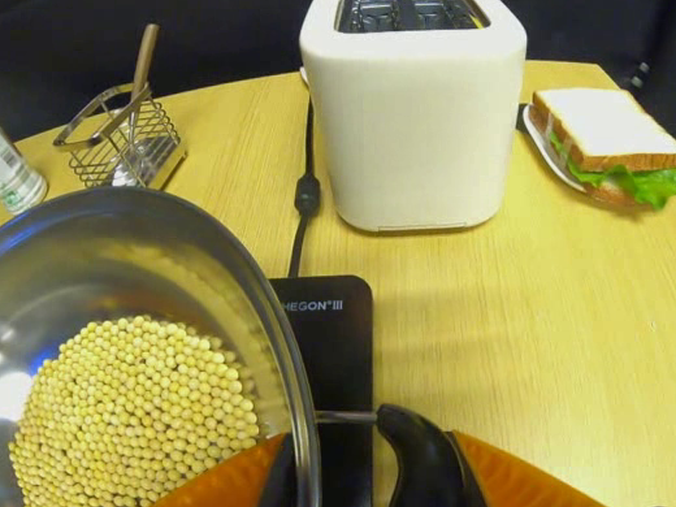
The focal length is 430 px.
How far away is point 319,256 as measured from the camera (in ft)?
0.99

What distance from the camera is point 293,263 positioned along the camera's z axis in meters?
0.29

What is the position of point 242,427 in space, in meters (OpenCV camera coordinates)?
(-0.045, 0.090, 0.175)

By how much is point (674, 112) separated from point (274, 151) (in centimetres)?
73.8

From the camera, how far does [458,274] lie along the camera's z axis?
269 millimetres

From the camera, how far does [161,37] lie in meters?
0.55

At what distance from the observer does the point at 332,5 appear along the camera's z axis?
220 mm

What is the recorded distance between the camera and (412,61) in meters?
0.17

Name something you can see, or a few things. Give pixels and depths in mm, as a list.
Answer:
- black induction cooktop (338, 352): 202 mm

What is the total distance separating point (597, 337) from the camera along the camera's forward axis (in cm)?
22.1

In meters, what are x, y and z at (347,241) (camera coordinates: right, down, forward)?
(0.007, -0.010, 0.305)

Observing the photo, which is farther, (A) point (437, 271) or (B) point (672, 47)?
(B) point (672, 47)

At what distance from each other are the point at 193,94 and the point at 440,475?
57.7 cm

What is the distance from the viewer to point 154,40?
331 mm

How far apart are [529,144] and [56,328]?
1.316ft

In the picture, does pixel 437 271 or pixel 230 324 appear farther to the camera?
pixel 437 271

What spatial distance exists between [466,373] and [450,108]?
167 millimetres

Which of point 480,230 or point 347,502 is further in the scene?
point 480,230
